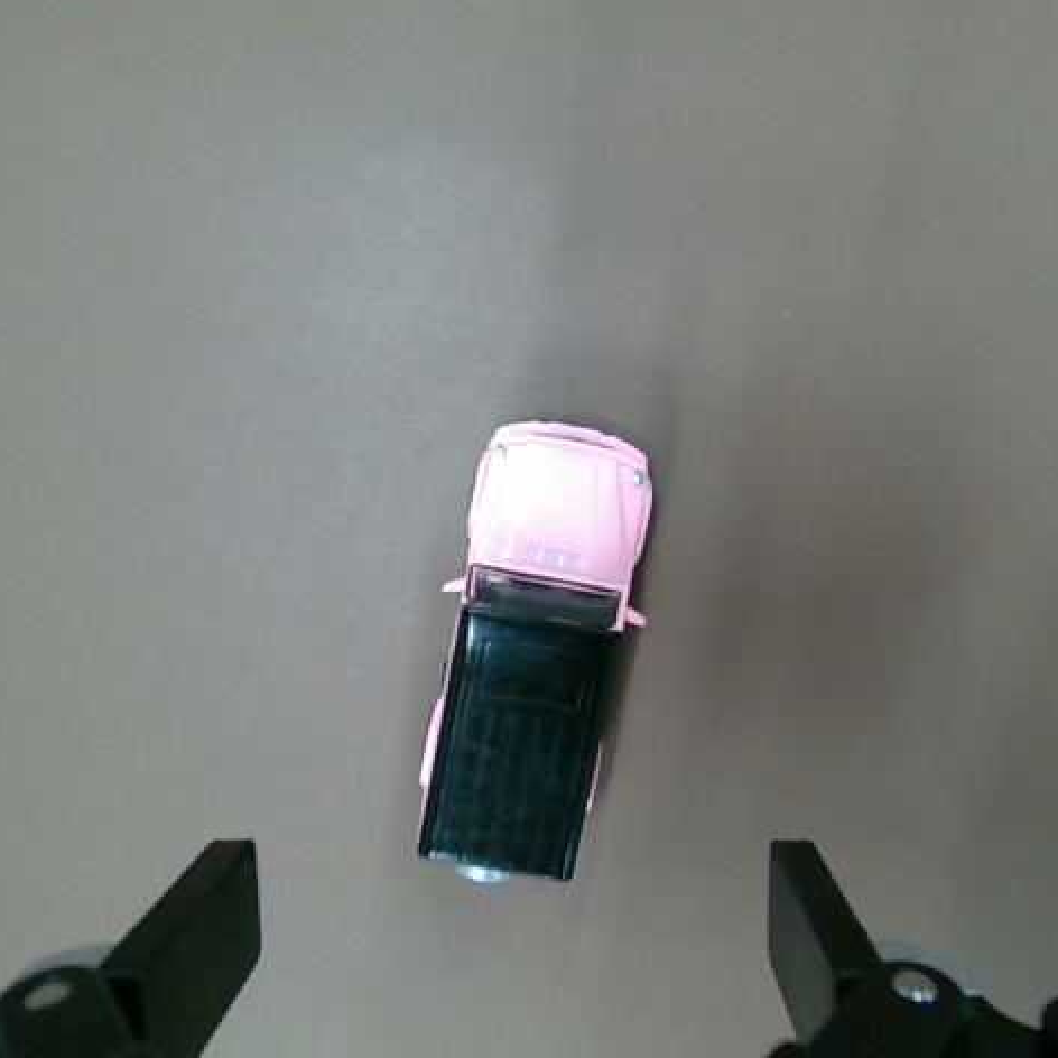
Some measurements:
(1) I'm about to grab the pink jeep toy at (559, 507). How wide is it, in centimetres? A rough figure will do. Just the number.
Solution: 4
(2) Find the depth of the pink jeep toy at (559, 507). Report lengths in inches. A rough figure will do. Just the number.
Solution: 10
